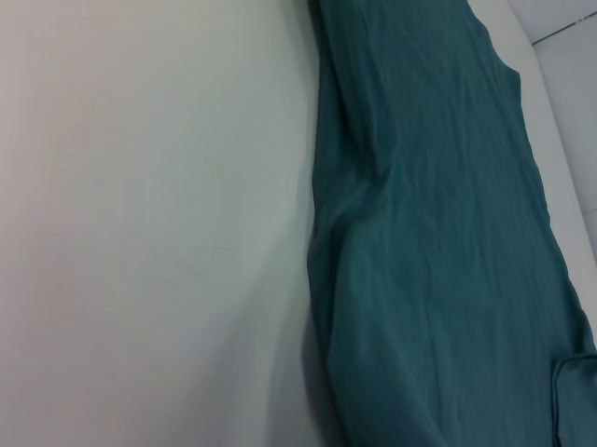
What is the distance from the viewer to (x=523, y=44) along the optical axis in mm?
1015

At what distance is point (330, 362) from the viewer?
0.222 metres

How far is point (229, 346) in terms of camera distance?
0.623 ft

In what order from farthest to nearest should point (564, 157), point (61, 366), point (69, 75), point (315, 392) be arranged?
point (564, 157)
point (315, 392)
point (69, 75)
point (61, 366)

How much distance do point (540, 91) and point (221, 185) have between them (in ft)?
3.057

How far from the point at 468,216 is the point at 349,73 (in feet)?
0.615

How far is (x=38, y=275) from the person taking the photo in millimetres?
144

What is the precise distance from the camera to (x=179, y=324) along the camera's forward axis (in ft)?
0.577

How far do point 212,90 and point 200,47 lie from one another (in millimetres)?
19

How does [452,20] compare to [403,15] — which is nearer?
[403,15]

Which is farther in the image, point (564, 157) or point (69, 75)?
point (564, 157)

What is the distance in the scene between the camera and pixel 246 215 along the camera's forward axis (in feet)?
0.721

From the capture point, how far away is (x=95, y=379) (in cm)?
14.8

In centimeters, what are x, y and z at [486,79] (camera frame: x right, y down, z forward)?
(21.8, -16.6, 64.4)

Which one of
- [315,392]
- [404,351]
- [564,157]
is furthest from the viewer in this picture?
[564,157]

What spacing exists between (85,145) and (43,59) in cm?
2.7

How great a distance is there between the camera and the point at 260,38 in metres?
0.273

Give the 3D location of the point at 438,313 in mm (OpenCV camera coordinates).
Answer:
(84, 49, 326)

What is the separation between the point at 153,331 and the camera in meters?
0.167

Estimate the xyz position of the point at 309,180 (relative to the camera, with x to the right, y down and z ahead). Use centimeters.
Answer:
(0.8, -2.2, 26.7)

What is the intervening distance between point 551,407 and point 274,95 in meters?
0.344

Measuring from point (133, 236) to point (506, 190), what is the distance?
0.471 m

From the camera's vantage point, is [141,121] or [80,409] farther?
[141,121]
